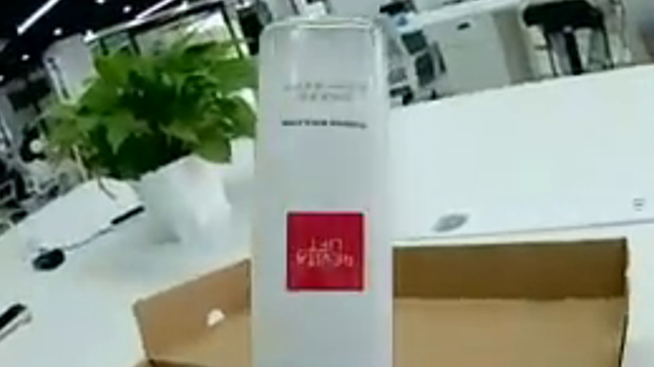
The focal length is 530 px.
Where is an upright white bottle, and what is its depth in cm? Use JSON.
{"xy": [320, 297], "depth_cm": 10.3}
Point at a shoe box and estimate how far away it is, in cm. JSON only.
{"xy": [486, 335], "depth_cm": 29.2}
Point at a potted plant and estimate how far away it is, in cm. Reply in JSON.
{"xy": [172, 121], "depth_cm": 75.8}
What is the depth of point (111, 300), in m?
0.719
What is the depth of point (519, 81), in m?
2.973
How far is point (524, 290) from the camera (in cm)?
34.0
